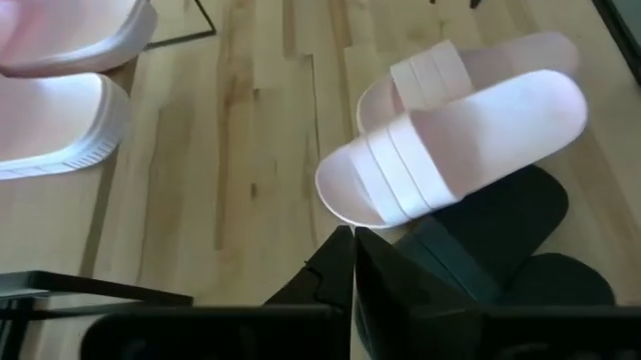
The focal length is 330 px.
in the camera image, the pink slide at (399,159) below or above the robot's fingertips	above
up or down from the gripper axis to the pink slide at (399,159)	down
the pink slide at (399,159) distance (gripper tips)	20.0cm
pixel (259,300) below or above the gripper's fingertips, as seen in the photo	below
